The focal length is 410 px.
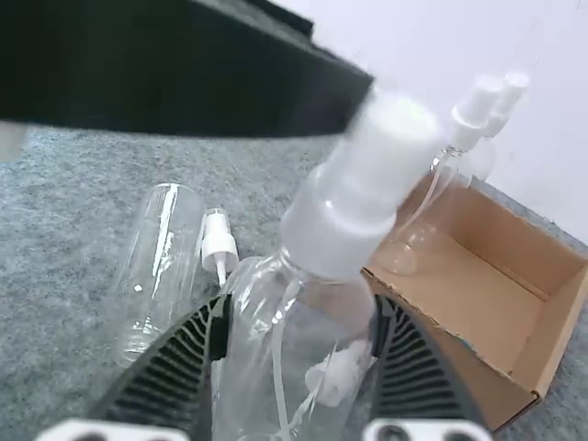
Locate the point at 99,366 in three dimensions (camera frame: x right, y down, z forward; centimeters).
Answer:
(-10.0, 7.1, 20.5)

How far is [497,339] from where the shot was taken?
0.285 metres

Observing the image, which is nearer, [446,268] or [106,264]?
[106,264]

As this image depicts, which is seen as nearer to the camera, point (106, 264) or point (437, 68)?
point (106, 264)

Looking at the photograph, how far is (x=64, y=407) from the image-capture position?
18.8cm

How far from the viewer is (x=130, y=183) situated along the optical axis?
30.1cm

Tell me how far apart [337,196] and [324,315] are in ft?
0.118

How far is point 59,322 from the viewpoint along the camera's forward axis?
0.707 ft

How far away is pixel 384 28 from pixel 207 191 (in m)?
0.316

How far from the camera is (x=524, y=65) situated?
41.2 centimetres

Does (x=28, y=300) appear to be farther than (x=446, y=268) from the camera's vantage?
No

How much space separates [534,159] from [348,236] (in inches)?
16.16

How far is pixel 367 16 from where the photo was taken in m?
0.497

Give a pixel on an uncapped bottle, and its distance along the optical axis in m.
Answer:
(156, 267), 0.254 m

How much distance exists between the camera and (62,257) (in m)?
0.243

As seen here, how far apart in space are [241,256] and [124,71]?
0.228 meters

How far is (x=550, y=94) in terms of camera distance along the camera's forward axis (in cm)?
40.4

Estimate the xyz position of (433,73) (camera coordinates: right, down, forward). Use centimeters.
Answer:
(14.7, -16.7, 46.9)
